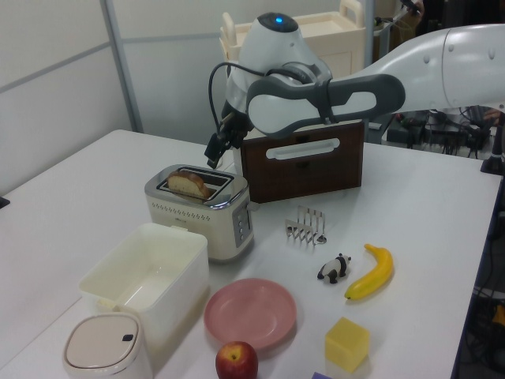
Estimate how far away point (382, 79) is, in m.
0.670
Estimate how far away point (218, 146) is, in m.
0.958
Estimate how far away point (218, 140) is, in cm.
95.2
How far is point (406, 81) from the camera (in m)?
0.668
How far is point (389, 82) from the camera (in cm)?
66.6
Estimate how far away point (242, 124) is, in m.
0.944
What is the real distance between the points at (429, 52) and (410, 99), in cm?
6.7
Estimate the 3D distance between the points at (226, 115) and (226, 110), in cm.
1.0
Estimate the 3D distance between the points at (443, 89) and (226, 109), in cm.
42.6
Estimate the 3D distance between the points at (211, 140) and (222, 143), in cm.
2.4
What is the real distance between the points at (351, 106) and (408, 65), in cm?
9.4
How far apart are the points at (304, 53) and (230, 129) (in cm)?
22.7
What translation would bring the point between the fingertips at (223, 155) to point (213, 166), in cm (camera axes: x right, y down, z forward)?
-1.9, 2.7, -4.3
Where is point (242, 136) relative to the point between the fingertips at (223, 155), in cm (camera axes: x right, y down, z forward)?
4.2, -4.2, 0.0
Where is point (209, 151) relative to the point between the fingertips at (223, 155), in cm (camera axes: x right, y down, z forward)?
-2.4, -0.1, -8.3
